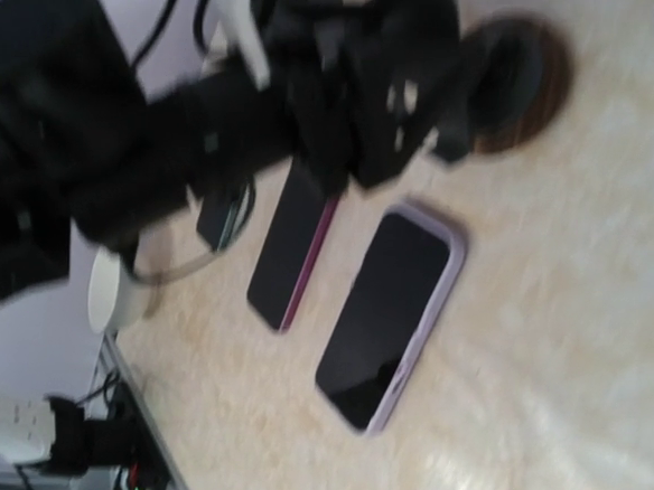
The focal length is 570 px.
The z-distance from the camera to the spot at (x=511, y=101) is 31.7 centimeters.
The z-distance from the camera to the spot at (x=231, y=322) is 55.5 centimeters.
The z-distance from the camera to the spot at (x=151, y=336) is 70.6 centimeters.
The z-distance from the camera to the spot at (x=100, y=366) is 84.5 centimeters.
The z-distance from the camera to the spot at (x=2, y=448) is 51.1 centimeters.
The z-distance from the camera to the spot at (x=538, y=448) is 28.7 centimeters.
